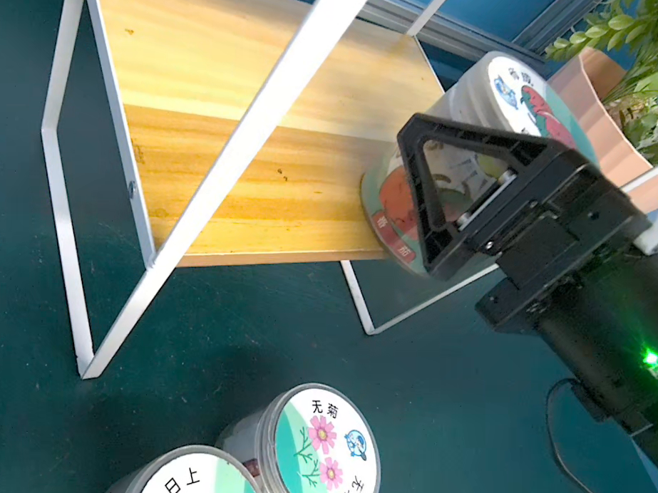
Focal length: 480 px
Range to point column 538, row 85 (centimetres)?
28.8 cm.

For this image, determine the depth of point column 552, row 46. Give it in centimetres.
66.5 cm.

Which sits in front relative to the camera, point column 616, row 78 or point column 219, row 246?
Point column 219, row 246.

I'm trying to figure out if point column 306, row 68 or point column 65, row 337 is closer to the camera. Which?
Point column 306, row 68.

Report the depth value at point column 429, row 332. Give it in centimetres.
52.7 cm.

What's the as-the-crow-flies distance from point column 306, row 68 to point column 538, row 85 (centimetres)?
20.7 cm.

How long would a straight line from point column 429, row 332 to point column 65, row 337 be (centimetres)?
36.2 cm.

